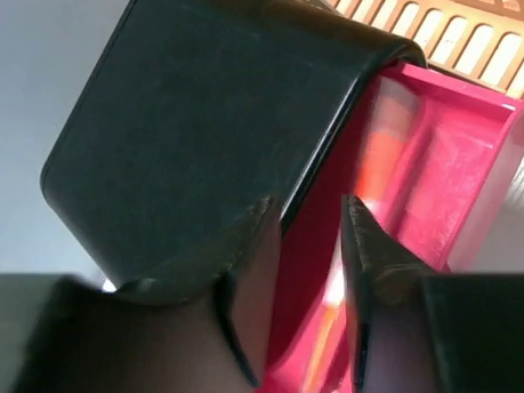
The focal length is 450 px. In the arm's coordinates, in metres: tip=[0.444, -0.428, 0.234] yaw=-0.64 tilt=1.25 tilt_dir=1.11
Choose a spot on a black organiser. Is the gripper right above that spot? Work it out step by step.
Black organiser: at (199, 104)
Where the gripper would land: (353, 220)
Offset right in the picture: about -0.087 m
Offset up in the picture: about 0.068 m
Picture right, in the arm's axes = (cos(yaw), sin(yaw)) = (cos(-0.64), sin(-0.64)) = (0.802, -0.597)
Picture up, in the arm's axes = (-sin(yaw), cos(yaw)) = (0.597, 0.802)
Move = offset right * picture right + offset up * picture up = -0.087 * (0.802, -0.597) + 0.068 * (0.597, 0.802) = (-0.029, 0.106) m
Target = tip + move = (0.444, -0.428) + (-0.029, 0.106) = (0.415, -0.322) m
Length of the move = sqrt((-0.029)^2 + 0.106^2) = 0.110 m
Lined up (within 0.02 m)? 0.110 >= 0.02, so no
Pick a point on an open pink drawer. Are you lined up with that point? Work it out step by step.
Open pink drawer: at (460, 162)
Where the gripper would land: (353, 220)
Offset right in the picture: about 0.034 m
Offset up in the picture: about 0.031 m
Picture right, in the arm's axes = (cos(yaw), sin(yaw)) = (cos(-0.64), sin(-0.64)) = (0.802, -0.597)
Picture up, in the arm's axes = (-sin(yaw), cos(yaw)) = (0.597, 0.802)
Move = offset right * picture right + offset up * picture up = 0.034 * (0.802, -0.597) + 0.031 * (0.597, 0.802) = (0.046, 0.005) m
Target = tip + move = (0.444, -0.428) + (0.046, 0.005) = (0.490, -0.423) m
Length of the move = sqrt(0.046^2 + 0.005^2) = 0.046 m
Lined up (within 0.02 m)? 0.046 >= 0.02, so no
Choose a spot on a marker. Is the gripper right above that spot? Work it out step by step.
Marker: at (383, 144)
Where the gripper would land: (353, 220)
Offset right in the picture: about 0.002 m
Offset up in the picture: about 0.041 m
Picture right, in the arm's axes = (cos(yaw), sin(yaw)) = (cos(-0.64), sin(-0.64)) = (0.802, -0.597)
Picture up, in the arm's axes = (-sin(yaw), cos(yaw)) = (0.597, 0.802)
Move = offset right * picture right + offset up * picture up = 0.002 * (0.802, -0.597) + 0.041 * (0.597, 0.802) = (0.026, 0.032) m
Target = tip + move = (0.444, -0.428) + (0.026, 0.032) = (0.470, -0.396) m
Length of the move = sqrt(0.026^2 + 0.032^2) = 0.041 m
Lined up (within 0.02 m)? 0.041 >= 0.02, so no
